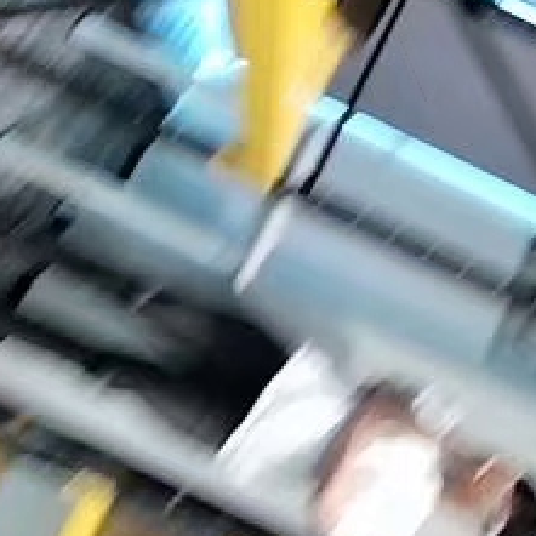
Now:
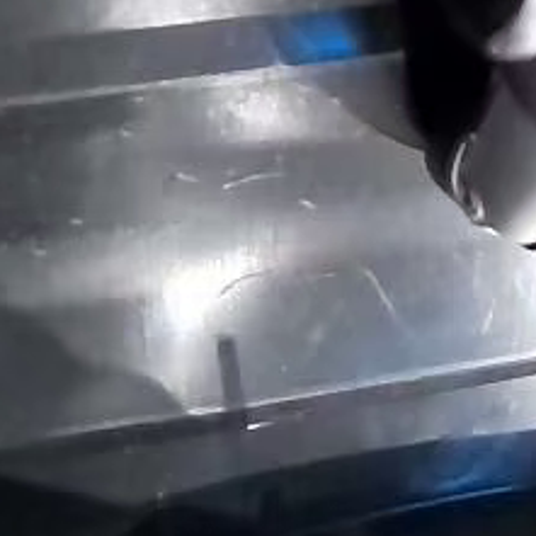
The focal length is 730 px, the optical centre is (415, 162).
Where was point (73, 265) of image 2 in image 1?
out of view
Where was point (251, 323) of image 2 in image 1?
out of view
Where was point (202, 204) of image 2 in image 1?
out of view
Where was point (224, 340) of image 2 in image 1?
out of view
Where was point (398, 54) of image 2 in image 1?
out of view
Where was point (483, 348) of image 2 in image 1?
out of view
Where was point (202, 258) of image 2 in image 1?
out of view
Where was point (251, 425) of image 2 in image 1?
out of view
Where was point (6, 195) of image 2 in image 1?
out of view
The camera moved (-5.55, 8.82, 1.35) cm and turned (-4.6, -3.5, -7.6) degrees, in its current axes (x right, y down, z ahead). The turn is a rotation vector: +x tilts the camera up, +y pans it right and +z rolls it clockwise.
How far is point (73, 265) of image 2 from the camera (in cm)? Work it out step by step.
In image 1: out of view, so can't triangulate
Estimated depth: about 10.8 cm
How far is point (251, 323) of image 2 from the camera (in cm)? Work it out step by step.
In image 1: out of view, so can't triangulate
Estimated depth: about 12.1 cm
